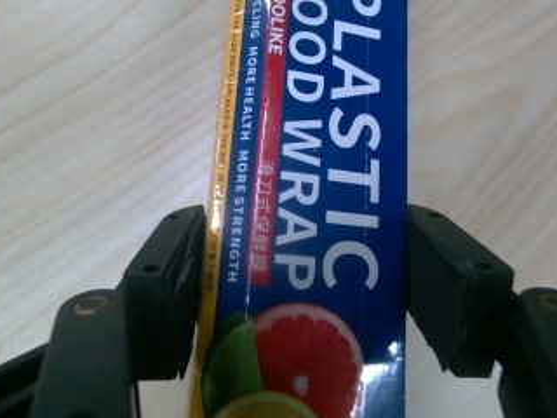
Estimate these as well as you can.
The distance from the camera to the box @ (x=322, y=175) is 7.8 cm.
In camera coordinates, the spot at (x=272, y=53) has a depth of 8.2 cm.
Looking through the camera, the spot at (x=166, y=333) is about 6.8 cm away.
Looking through the camera, the spot at (x=272, y=89) is about 8.0 cm away.
